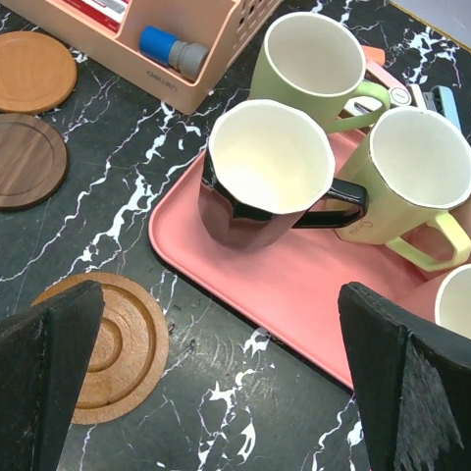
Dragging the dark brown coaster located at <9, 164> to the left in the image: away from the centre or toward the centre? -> away from the centre
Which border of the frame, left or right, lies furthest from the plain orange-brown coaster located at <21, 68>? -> right
